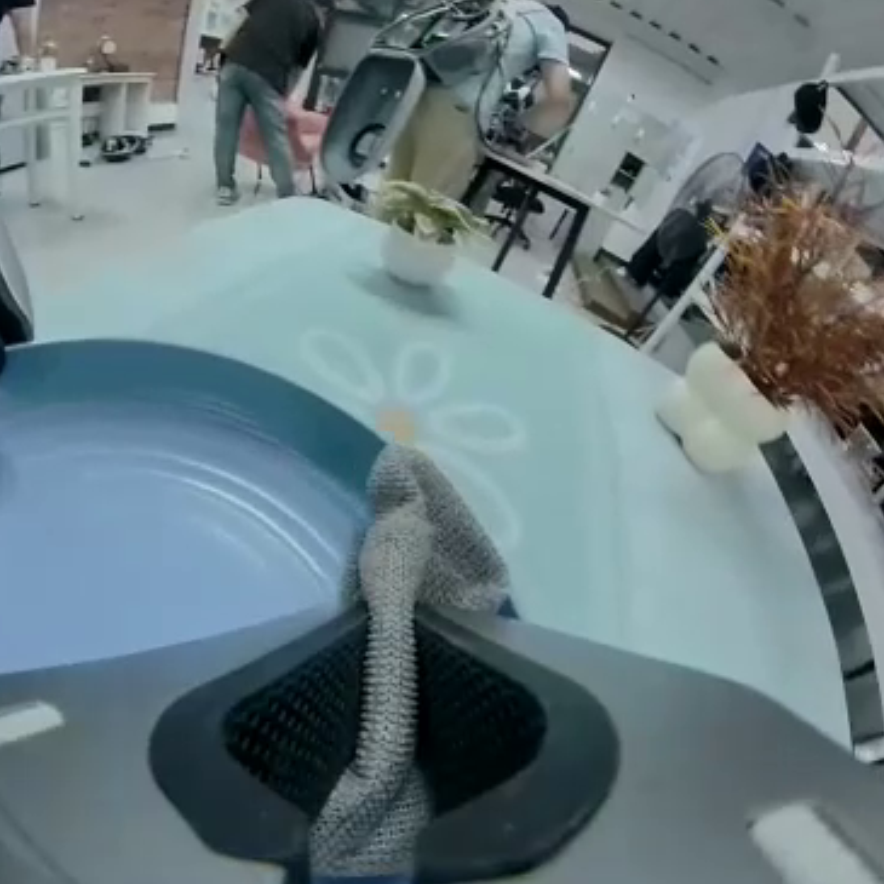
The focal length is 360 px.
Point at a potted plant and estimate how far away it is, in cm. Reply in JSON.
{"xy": [429, 224], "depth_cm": 24.9}
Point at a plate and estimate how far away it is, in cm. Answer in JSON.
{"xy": [112, 500], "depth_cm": 10.9}
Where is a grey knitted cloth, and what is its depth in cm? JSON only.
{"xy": [429, 550], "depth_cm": 11.1}
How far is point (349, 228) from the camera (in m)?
0.35
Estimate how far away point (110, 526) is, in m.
0.10
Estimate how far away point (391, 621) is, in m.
0.09
